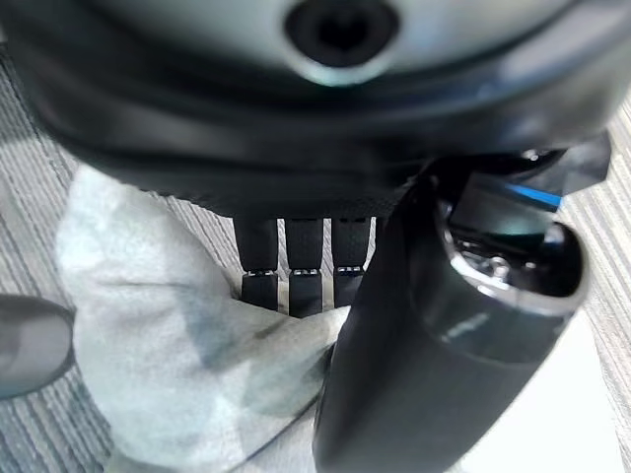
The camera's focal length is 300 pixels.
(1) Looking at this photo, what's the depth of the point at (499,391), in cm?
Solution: About 6.5 centimeters from the camera.
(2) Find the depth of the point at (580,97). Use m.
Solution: Somewhere near 0.053 meters.
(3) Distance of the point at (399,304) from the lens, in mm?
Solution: Looks like 67 millimeters.
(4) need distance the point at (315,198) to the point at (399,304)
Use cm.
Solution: 3.5 centimeters
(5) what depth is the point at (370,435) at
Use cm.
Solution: I'd estimate 7.8 centimeters.
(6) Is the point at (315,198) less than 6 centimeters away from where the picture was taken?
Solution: Nope
